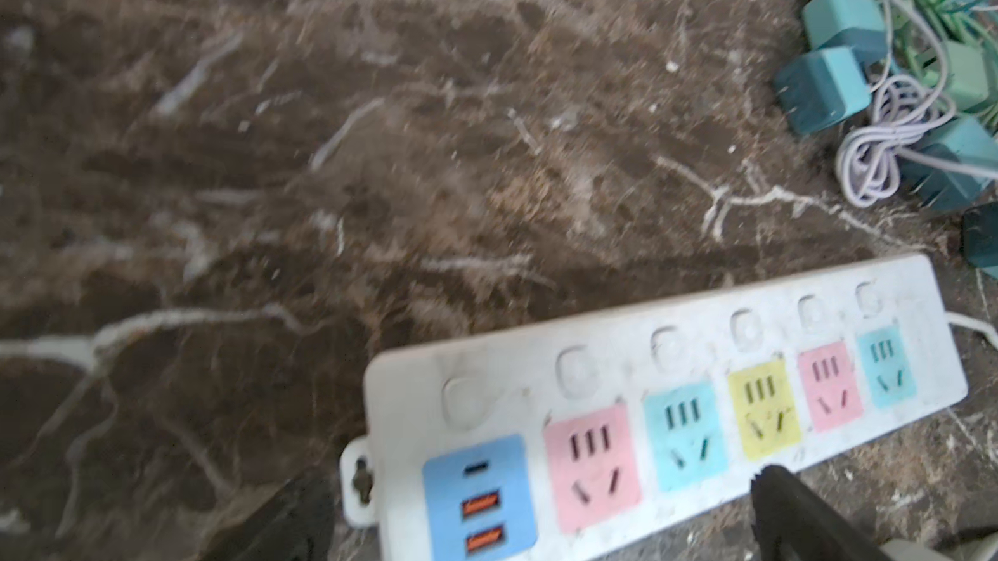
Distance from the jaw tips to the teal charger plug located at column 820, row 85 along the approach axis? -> 20.0 centimetres
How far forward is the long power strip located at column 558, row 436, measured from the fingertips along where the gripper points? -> 4.6 centimetres
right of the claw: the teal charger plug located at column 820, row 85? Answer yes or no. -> Yes
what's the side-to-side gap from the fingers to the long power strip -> 0.7 centimetres right
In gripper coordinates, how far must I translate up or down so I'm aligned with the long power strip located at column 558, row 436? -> 3.6 centimetres down
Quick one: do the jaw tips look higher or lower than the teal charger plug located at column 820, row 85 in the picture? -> Lower
